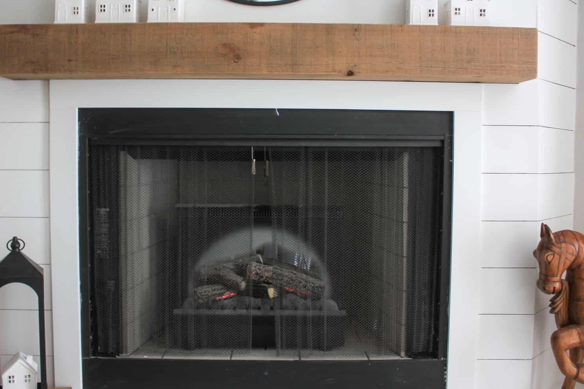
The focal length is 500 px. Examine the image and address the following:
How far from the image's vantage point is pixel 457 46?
4.55 feet

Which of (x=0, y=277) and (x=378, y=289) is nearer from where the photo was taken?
(x=0, y=277)

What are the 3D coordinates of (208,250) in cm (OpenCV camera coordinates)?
(-26, 18, 156)

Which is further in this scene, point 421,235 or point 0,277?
point 421,235

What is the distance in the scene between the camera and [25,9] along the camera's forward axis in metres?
1.45

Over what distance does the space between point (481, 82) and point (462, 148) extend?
0.66 ft

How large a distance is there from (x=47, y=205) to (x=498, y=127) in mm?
1376

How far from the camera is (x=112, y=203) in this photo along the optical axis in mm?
1514

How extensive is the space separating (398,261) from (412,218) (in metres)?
0.14

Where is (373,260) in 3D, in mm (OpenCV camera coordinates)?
(255, 205, 1574)

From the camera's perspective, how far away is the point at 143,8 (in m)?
1.45

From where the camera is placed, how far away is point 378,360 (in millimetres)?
1547

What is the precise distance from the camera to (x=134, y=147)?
5.00 feet

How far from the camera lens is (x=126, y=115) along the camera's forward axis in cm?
147

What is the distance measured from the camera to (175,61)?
1.36 m

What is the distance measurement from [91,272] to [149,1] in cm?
83

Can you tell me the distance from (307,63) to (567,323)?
1.06 metres

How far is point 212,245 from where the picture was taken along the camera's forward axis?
1.56m

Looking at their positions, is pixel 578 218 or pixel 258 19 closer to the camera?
pixel 258 19

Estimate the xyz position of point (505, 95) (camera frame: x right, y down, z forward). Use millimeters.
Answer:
(639, -297, 1512)

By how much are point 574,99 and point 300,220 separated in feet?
3.28
